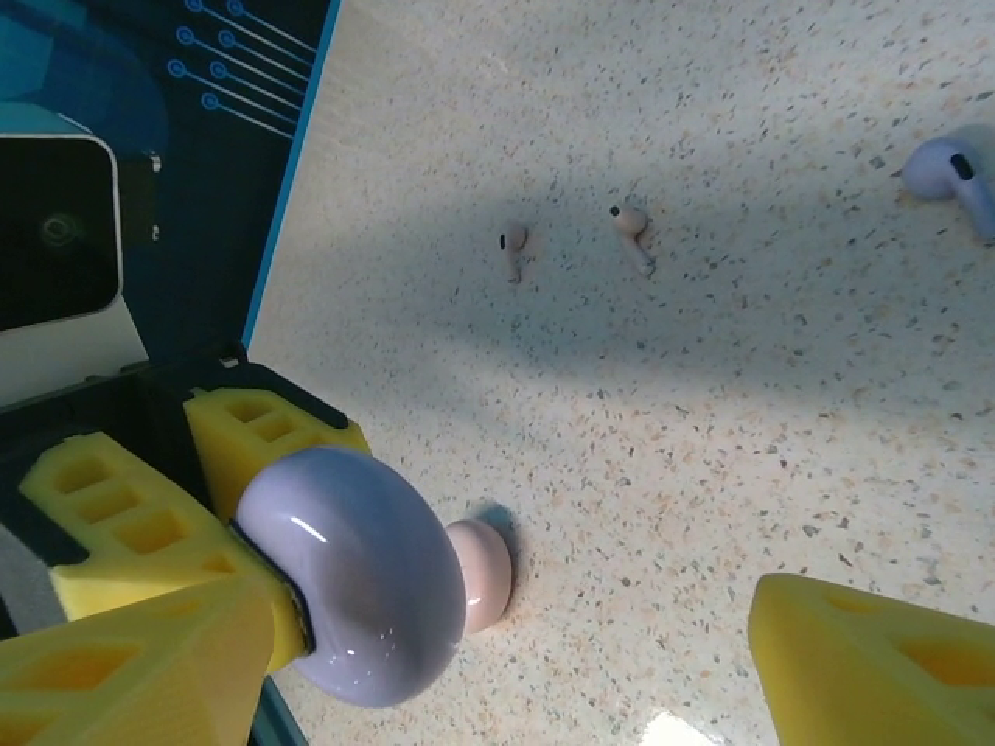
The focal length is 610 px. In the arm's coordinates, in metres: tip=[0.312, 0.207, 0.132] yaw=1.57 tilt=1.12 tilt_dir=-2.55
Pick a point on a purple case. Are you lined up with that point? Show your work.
Purple case: at (352, 574)
Spot straight below the gripper: (843, 609)
Error right in the image ~ -0.019 m
Error up in the image ~ 0.005 m
Image right, in the arm's axes = (cos(yaw), sin(yaw)) = (cos(1.57), sin(1.57)) = (0.001, 1.000)
Image up, in the arm's axes = (-sin(yaw), cos(yaw)) = (-1.000, 0.001)
Move = error right * image right + error up * image up = -0.019 * (0.001, 1.000) + 0.005 * (-1.000, 0.001) = (-0.005, -0.019) m
New position = tip + move = (0.312, 0.207) + (-0.005, -0.019) = (0.307, 0.188) m
Length of the move = sqrt((-0.005)**2 + (-0.019)**2) = 0.01965 m
Lined up (within 0.02 m)? 0.01965 < 0.02, so yes
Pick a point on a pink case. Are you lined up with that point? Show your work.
Pink case: at (484, 572)
Spot straight below the gripper: (843, 609)
Error right in the image ~ -0.136 m
Error up in the image ~ 0.018 m
Image right, in the arm's axes = (cos(yaw), sin(yaw)) = (cos(1.57), sin(1.57)) = (0.001, 1.000)
Image up, in the arm's axes = (-sin(yaw), cos(yaw)) = (-1.000, 0.001)
Move = error right * image right + error up * image up = -0.136 * (0.001, 1.000) + 0.018 * (-1.000, 0.001) = (-0.018, -0.136) m
New position = tip + move = (0.312, 0.207) + (-0.018, -0.136) = (0.294, 0.071) m
Length of the move = sqrt((-0.018)**2 + (-0.136)**2) = 0.137 m
Lined up (within 0.02 m)? 0.137 >= 0.02, so no
